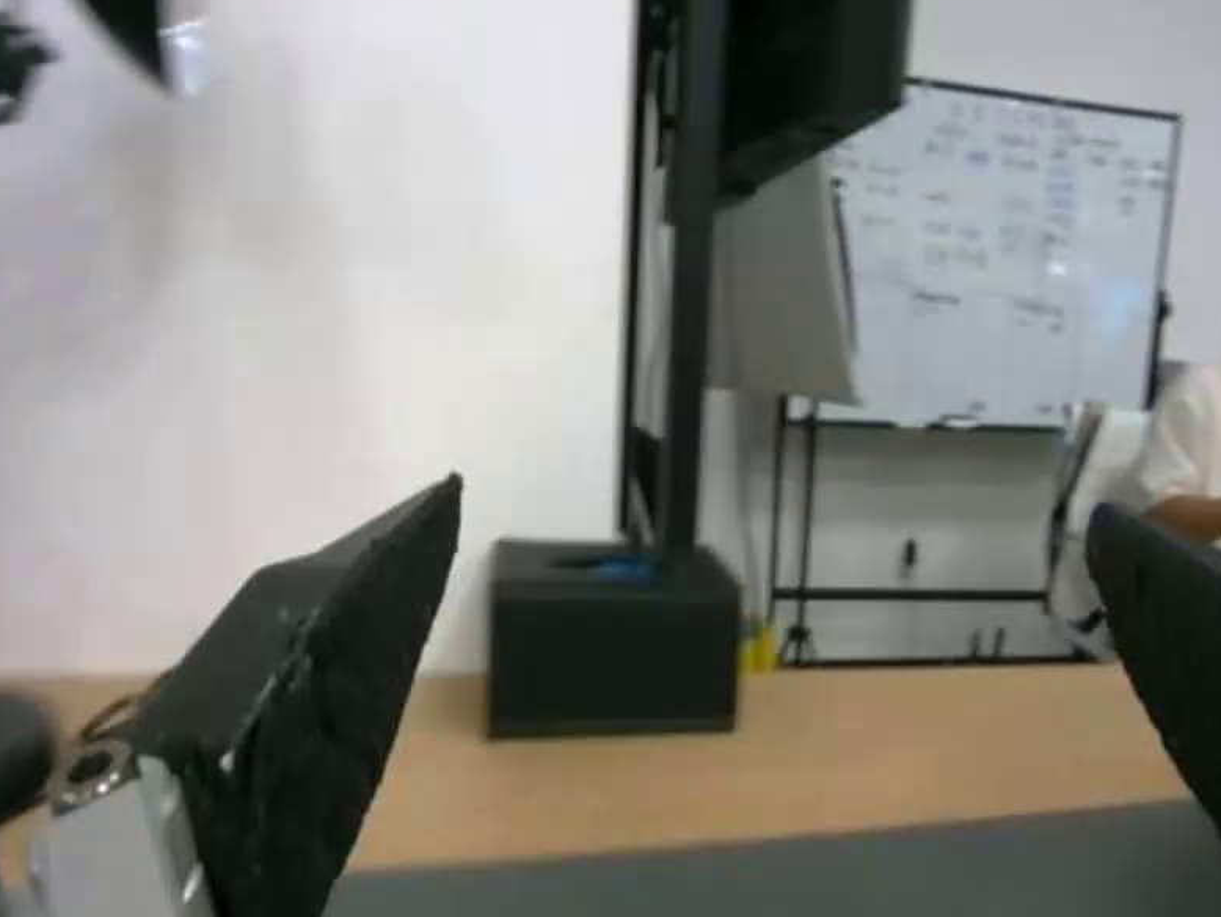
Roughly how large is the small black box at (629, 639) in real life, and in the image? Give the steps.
Real size ~ 19.6 cm
Edges: (491, 638), (739, 641)
Size in pixels = sqrt((739 - 491)**2 + (641 - 638)**2) = 248 px
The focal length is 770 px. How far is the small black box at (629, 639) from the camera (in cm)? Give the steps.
Distance from the camera = focal length * real size / size in pixels = 770 * 19.6 / 248 = 60.9 cm
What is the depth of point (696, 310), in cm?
83.3
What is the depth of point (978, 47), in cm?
290.6
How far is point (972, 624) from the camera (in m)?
3.17
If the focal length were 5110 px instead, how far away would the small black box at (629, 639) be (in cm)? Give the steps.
Distance from the camera = focal length * real size / size in pixels = 5110 * 19.6 / 248 = 403.9 cm
